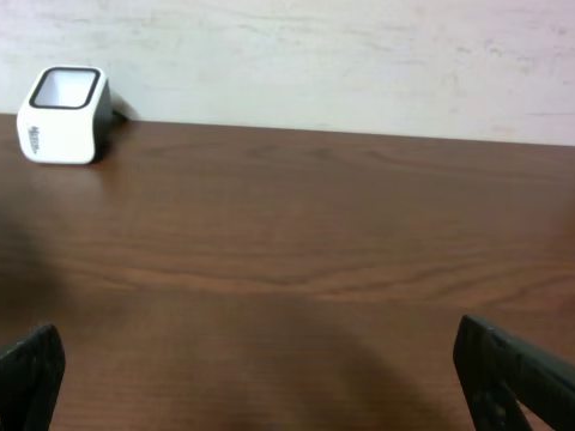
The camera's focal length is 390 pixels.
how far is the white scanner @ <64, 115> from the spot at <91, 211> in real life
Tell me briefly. Just about 12.6 centimetres.
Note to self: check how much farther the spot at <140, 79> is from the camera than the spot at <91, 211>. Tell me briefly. Roughly 15.5 centimetres.
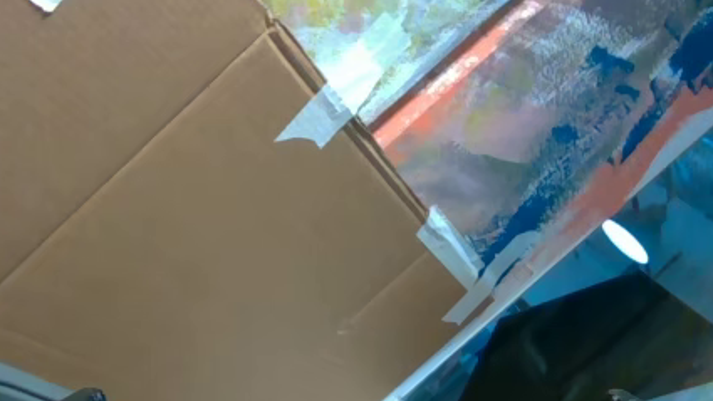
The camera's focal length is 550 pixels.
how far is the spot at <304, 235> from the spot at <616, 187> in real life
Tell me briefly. Just about 53.5 centimetres.
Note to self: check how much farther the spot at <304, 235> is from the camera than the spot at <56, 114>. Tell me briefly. Roughly 18.9 centimetres.
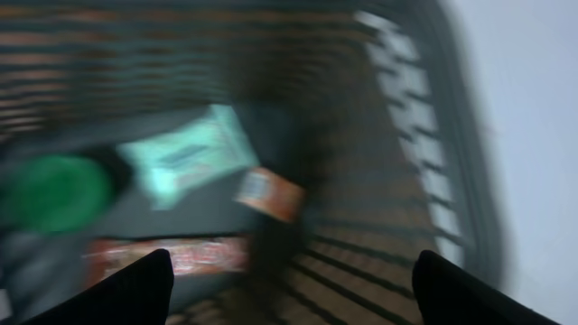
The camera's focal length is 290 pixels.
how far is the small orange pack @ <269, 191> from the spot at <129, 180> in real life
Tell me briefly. Just about 17.1 centimetres.
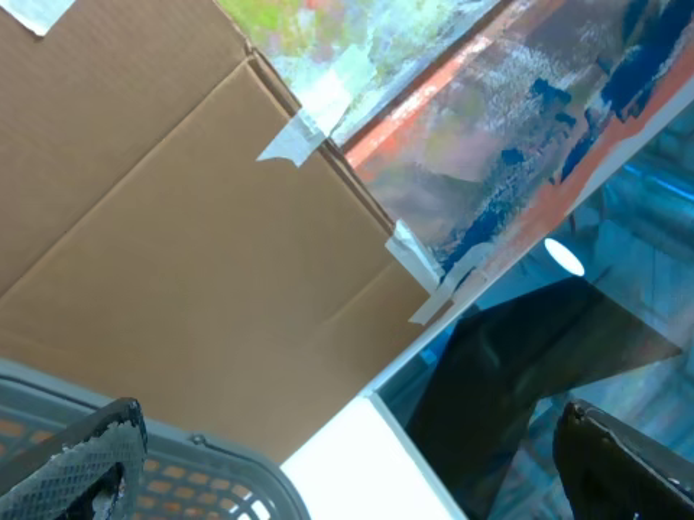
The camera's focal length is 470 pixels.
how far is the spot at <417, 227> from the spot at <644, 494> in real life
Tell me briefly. Just about 64.3 centimetres.
